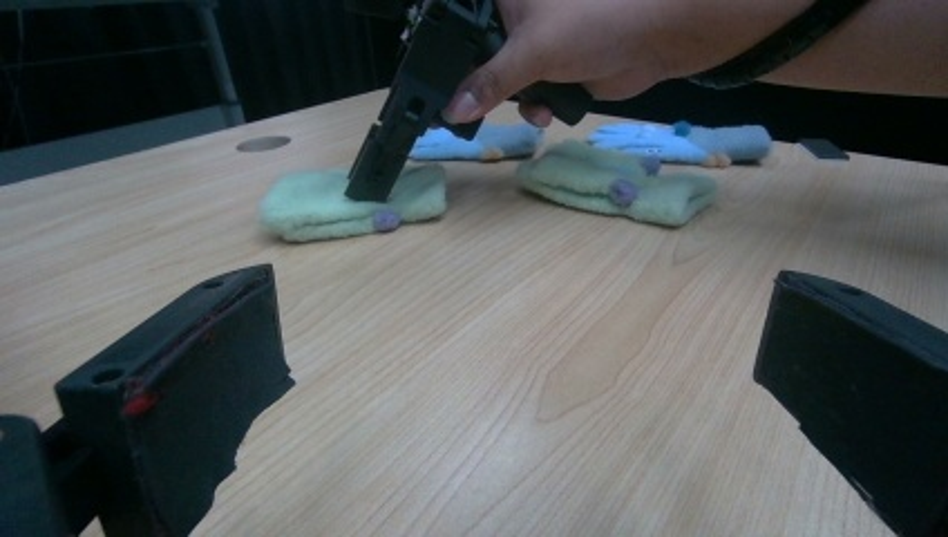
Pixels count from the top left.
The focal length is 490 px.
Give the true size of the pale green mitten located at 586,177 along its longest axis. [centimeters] roughly 11.2 cm
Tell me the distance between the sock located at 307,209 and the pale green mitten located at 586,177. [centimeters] roughly 16.8 cm
